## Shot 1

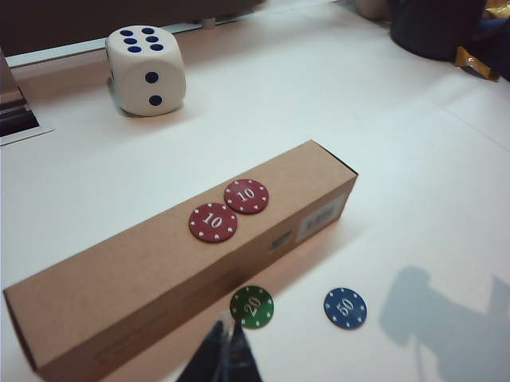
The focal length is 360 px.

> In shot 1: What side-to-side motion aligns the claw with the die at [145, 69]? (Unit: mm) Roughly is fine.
left: 129 millimeters
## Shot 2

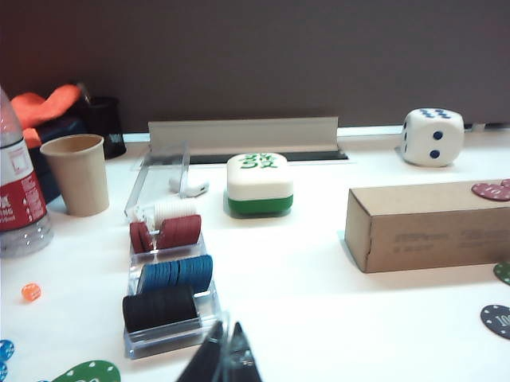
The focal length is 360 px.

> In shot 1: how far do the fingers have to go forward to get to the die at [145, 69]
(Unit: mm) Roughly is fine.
approx. 369 millimeters
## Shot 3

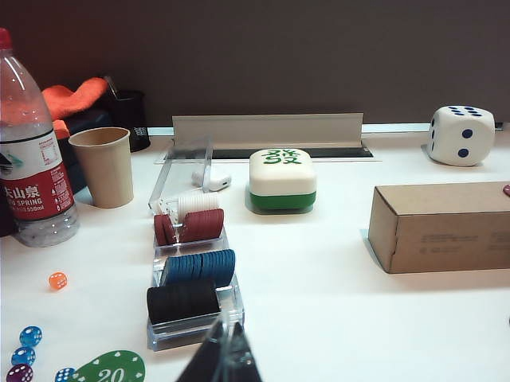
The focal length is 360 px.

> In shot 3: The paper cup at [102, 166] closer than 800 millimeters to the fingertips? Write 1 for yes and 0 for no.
1
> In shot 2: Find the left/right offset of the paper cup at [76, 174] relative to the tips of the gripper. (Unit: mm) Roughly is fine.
left: 226 millimeters
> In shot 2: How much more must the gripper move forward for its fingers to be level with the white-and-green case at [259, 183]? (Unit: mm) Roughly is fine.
approx. 332 millimeters
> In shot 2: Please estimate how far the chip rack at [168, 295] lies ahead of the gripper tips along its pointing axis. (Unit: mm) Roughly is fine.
approx. 147 millimeters
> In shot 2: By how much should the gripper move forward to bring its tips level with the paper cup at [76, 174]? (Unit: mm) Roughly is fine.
approx. 343 millimeters
